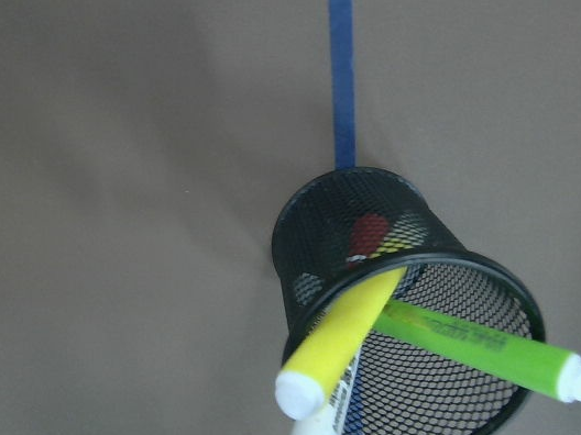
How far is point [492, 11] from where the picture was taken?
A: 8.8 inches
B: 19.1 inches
A: 8.8 inches
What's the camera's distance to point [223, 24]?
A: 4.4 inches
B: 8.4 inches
B: 8.4 inches
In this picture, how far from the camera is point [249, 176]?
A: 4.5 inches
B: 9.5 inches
B: 9.5 inches
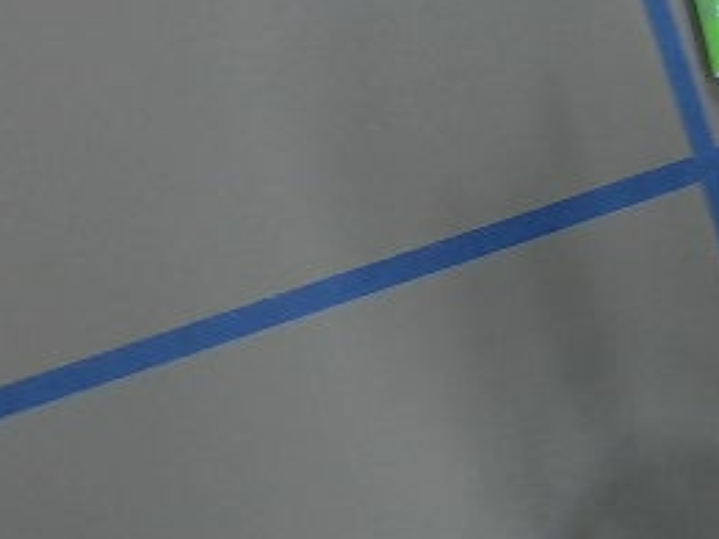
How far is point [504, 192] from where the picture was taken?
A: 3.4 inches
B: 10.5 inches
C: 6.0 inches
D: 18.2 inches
D: 18.2 inches
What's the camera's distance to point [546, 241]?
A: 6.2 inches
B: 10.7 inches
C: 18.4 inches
C: 18.4 inches
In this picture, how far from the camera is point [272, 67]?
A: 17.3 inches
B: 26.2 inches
A: 17.3 inches
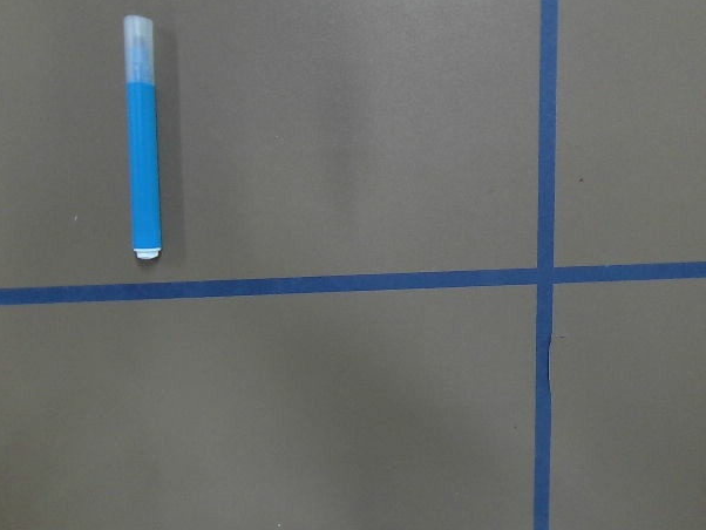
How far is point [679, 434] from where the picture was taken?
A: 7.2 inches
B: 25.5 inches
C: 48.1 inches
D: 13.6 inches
D: 13.6 inches
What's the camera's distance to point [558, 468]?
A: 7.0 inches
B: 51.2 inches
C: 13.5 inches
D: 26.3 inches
C: 13.5 inches
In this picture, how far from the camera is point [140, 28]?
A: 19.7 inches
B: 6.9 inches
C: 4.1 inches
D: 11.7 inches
D: 11.7 inches
